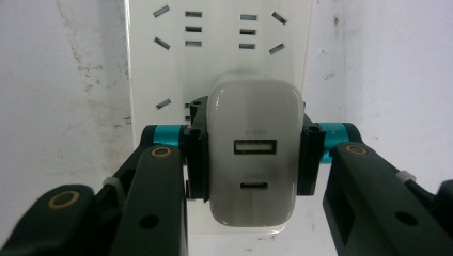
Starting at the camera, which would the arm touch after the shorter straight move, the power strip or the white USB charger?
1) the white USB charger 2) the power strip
1)

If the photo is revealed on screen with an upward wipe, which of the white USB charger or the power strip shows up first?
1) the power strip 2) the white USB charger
2)

